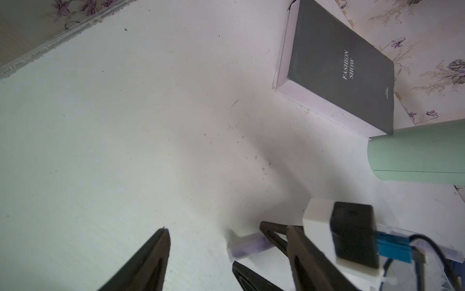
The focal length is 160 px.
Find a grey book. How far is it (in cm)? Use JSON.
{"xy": [335, 74], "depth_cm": 29.1}
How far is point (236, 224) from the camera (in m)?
0.239
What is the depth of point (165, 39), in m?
0.233
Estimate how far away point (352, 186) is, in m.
0.334
